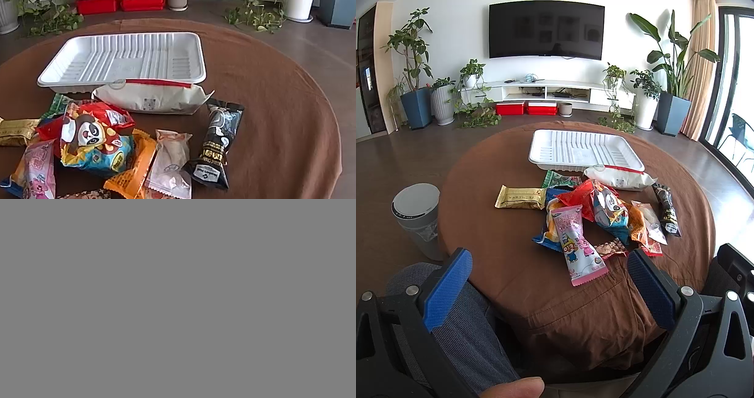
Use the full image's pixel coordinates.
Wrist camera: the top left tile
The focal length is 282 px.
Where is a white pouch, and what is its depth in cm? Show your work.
Position in the image: (154, 98)
Edge pixels: (150, 113), (151, 80)
Size in pixels = √((151 − 150)² + (113 − 80)²) = 33 px
Real size ≈ 4.6 cm
Depth = focal length × real size / size in pixels = 282 × 4.6 / 33 = 39.3 cm
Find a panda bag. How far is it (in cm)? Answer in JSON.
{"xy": [93, 141], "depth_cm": 21.6}
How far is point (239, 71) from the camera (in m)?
0.502
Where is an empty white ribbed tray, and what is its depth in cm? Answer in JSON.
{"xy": [52, 74], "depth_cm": 43.0}
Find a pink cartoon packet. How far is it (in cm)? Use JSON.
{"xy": [37, 176], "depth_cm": 21.2}
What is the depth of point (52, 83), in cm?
39.6
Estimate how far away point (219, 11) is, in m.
2.142
